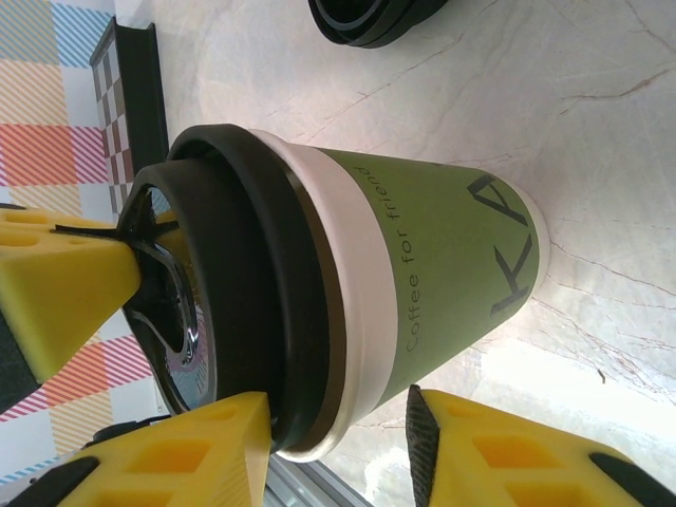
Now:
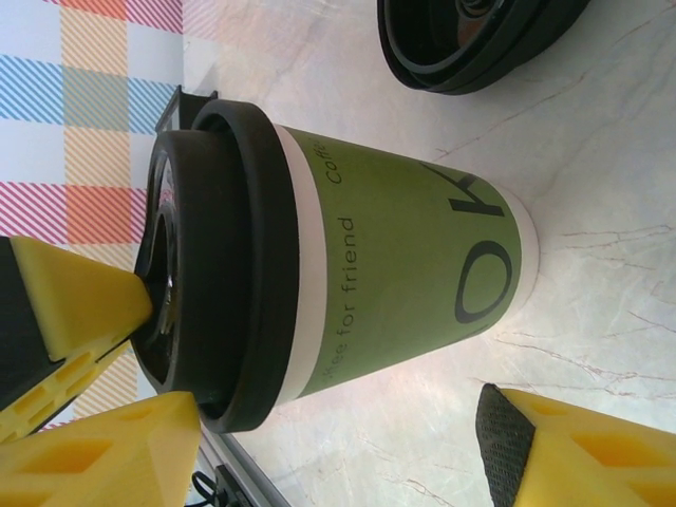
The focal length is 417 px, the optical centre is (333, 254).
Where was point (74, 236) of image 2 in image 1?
[14, 177]
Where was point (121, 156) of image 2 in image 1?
[55, 92]
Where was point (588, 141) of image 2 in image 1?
[463, 89]
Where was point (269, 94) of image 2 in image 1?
[210, 31]
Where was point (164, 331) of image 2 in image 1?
moved
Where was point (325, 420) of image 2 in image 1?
hidden
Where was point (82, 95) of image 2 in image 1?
[0, 21]
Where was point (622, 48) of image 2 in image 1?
[485, 16]
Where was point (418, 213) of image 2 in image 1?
moved
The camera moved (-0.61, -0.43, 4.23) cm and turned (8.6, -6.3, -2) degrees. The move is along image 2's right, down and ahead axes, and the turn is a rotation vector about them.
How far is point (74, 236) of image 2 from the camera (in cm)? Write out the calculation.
Same point in image 1: (14, 177)
Lens distortion: small
Corrected for the turn = (14, 177) rotated by (-8.6, 6.3, 2) degrees = (87, 234)
Shift in x = 87 - 74 = 13 px
Pixels from centre = 87 - 333 = -246 px
Depth = (focal length * move right - pixels from centre * move ahead) / shift = (417 * (-0.61) - (-246) * 4.23) / 13 = (-254.37 - (-1040.58)) / 13 = 786.21 / 13 = 60.5 cm
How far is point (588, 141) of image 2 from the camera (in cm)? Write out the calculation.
Same point in image 1: (463, 89)
Lens distortion: small
Corrected for the turn = (463, 89) rotated by (-8.6, 6.3, 2) degrees = (513, 158)
Shift in x = 513 - 588 = -75 px
Pixels from centre = 513 - 333 = 180 px
Depth = (focal length * move right - pixels from centre * move ahead) / shift = (417 * (-0.61) - 180 * 4.23) / (-75) = (-254.37 - 761.4) / (-75) = -1015.77 / (-75) = 13.5 cm
